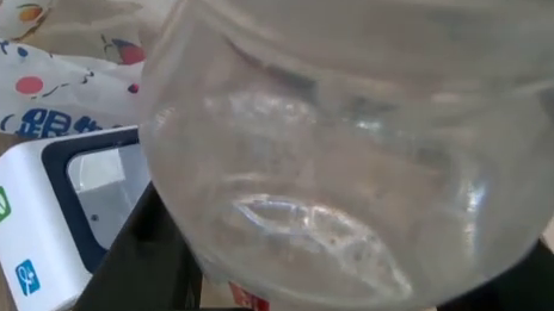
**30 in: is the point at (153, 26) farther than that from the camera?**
no

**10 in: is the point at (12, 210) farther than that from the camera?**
no

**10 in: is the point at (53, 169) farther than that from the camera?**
no

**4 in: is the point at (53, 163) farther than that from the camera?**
yes

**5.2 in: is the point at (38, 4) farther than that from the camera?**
yes

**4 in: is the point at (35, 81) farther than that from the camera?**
yes

